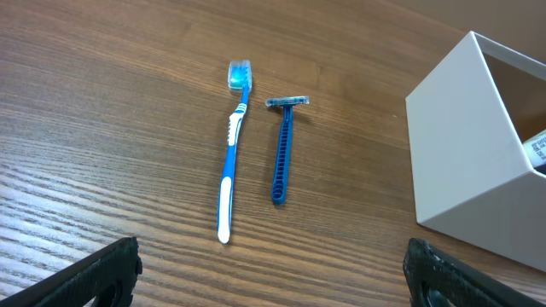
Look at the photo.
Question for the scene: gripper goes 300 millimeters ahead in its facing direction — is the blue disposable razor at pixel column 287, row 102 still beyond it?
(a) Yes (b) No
b
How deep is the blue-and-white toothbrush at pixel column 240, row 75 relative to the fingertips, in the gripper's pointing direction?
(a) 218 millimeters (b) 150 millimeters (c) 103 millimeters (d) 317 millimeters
a
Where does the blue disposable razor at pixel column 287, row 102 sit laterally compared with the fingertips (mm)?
right by 13 millimeters
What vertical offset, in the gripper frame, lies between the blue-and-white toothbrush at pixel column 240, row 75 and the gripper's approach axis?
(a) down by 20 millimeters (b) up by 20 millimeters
b
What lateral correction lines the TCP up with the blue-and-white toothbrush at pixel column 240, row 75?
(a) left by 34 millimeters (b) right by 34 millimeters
a
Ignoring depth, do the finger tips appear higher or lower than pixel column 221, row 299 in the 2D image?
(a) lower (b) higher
b
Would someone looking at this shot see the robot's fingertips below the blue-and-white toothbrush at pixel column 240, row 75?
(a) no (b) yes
b
